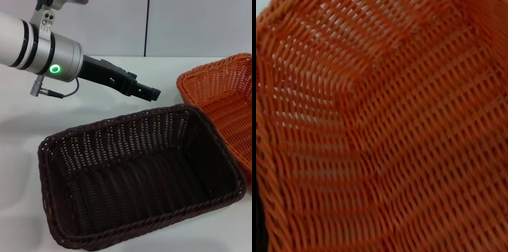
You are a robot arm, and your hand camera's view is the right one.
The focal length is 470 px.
Along the camera's viewing axis, the spot at pixel (x=478, y=45) is 34.2 centimetres out.
The spot at pixel (x=451, y=10) lies at roughly 36.4 centimetres from the camera.
The range from the camera to the spot at pixel (x=456, y=17) is 36.1 centimetres.
The picture puts the spot at pixel (x=452, y=19) at a depth of 36.3 centimetres.
The real-world distance between the spot at pixel (x=451, y=10) and the spot at pixel (x=478, y=45) is approximately 4.2 centimetres.
Between the spot at pixel (x=456, y=17) and the spot at pixel (x=452, y=19), the distance is 0.3 centimetres.
The distance from the camera to the spot at pixel (x=422, y=18) comes out to 37.6 centimetres.
